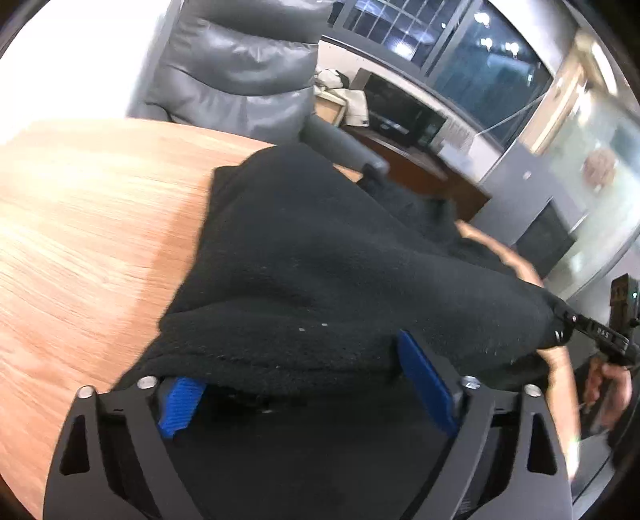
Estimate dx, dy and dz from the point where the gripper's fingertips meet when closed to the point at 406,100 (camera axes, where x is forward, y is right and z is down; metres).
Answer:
(0.837, 0.482, -0.862)

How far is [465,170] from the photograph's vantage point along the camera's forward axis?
4.280 feet

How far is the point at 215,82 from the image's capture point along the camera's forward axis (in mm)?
553

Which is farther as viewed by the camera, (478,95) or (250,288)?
(478,95)

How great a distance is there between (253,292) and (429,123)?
138.7 cm

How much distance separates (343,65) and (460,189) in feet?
3.479

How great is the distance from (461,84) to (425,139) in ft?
2.230

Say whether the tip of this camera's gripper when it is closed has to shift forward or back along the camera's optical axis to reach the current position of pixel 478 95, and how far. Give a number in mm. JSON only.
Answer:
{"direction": "forward", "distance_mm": 1006}

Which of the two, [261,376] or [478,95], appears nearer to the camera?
[261,376]

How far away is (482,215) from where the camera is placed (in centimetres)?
156.0

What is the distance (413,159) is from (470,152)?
0.846 m

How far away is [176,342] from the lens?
0.272 feet

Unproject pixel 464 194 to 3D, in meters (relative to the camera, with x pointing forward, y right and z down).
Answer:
(1.333, 1.003, -0.455)

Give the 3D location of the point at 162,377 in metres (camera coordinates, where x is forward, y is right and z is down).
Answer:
(0.073, -0.057, 0.043)

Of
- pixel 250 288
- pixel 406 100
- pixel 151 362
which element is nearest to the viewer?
pixel 151 362

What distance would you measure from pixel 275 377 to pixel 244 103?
80.3 centimetres

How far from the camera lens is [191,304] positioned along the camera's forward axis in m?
0.100

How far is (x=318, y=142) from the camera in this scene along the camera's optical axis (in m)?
0.721

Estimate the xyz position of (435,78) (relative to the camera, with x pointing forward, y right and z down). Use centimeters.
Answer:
(110.4, 81.2, -122.2)

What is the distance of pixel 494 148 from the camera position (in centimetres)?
140.0

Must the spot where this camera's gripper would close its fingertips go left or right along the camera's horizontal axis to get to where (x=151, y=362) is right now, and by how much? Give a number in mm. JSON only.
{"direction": "left", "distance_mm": 63}

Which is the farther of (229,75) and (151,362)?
(229,75)

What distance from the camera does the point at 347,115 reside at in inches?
37.80

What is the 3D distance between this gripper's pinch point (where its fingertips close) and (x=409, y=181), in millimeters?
1293

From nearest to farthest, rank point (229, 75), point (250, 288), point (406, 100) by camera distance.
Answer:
1. point (250, 288)
2. point (229, 75)
3. point (406, 100)

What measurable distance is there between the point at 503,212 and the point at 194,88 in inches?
77.63

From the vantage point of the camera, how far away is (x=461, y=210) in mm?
1430
